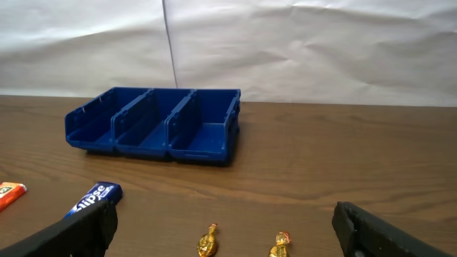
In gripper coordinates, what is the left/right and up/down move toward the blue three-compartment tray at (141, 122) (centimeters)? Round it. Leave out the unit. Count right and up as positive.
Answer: [-18, -13]
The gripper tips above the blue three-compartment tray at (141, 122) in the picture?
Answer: no
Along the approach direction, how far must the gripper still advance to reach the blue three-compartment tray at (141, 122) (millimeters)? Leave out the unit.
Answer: 339
